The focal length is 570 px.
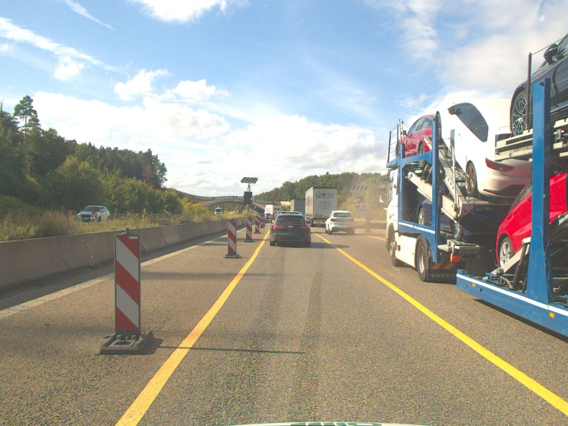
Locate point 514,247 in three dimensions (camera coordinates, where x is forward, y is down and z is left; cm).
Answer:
(919, 54, -376)

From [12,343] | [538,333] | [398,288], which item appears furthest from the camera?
[398,288]

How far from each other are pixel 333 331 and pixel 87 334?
293cm

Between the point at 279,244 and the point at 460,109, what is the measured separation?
614 inches

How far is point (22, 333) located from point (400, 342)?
452 cm

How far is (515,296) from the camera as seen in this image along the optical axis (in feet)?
26.2

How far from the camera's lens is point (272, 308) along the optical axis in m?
9.09

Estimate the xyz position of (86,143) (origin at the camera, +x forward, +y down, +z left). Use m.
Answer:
(6.33, -0.72, 2.15)

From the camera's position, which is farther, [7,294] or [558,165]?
[7,294]

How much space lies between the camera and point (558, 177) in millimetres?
6730

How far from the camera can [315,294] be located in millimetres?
10664

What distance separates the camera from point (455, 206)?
11506mm

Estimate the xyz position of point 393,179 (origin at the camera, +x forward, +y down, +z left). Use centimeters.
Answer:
(1758, -99, -339)

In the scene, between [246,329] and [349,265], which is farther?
[349,265]

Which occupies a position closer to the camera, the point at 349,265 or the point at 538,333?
the point at 538,333

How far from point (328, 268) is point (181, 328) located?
27.7 feet

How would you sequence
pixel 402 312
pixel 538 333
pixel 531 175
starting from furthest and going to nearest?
1. pixel 531 175
2. pixel 402 312
3. pixel 538 333

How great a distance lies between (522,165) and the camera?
32.6 feet

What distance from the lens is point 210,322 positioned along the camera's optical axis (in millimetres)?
7846

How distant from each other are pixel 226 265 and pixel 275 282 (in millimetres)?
3946

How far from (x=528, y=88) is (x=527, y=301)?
307cm

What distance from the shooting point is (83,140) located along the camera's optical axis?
258 inches

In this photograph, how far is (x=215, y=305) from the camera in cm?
918
